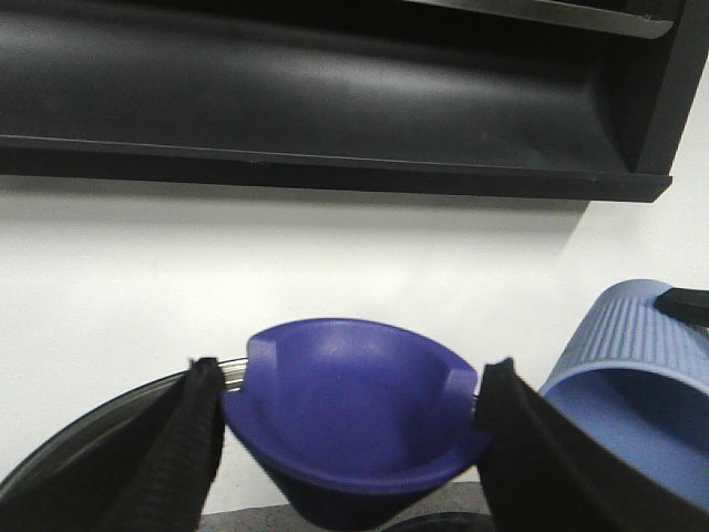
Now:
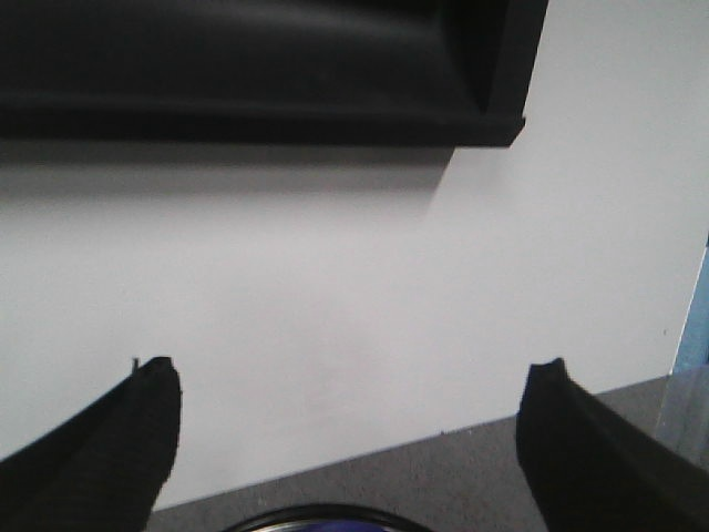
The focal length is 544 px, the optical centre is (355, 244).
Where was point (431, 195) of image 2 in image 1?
[565, 239]
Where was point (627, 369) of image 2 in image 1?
out of view
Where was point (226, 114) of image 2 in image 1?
[407, 169]
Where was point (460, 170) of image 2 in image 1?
[594, 218]
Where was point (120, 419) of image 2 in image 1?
on the gripper
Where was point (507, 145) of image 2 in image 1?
[652, 201]
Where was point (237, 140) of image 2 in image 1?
[411, 190]
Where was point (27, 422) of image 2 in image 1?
hidden
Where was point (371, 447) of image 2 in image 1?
hidden
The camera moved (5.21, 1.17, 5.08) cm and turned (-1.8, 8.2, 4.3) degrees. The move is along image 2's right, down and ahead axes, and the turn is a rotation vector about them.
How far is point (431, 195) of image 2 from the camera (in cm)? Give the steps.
In image 1: (565, 239)
Lens distortion: small
Without the rotation = (565, 239) rotated by (1.8, -8.2, -4.3) degrees = (478, 210)
Parallax in x = 478 - 431 = 47 px
Pixels from centre = 478 - 355 = 123 px
Depth = (focal length × move right - pixels from centre × move ahead) / parallax = (544 × 5.21 - 123 × 5.08) / 47 = (2834.24 - 624.84) / 47 = 2209.4 / 47 = 47.0 cm
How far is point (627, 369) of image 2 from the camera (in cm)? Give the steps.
In image 1: out of view, so can't triangulate
Estimated depth ≈ 66.9 cm
